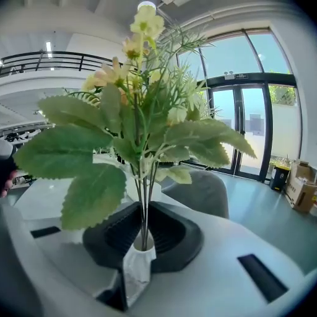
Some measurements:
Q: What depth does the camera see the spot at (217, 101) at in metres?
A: 2.30 metres
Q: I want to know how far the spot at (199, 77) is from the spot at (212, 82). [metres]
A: 0.53 metres
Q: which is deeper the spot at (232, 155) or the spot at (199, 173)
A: The spot at (232, 155)
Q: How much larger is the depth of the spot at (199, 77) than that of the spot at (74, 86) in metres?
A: 0.94 metres
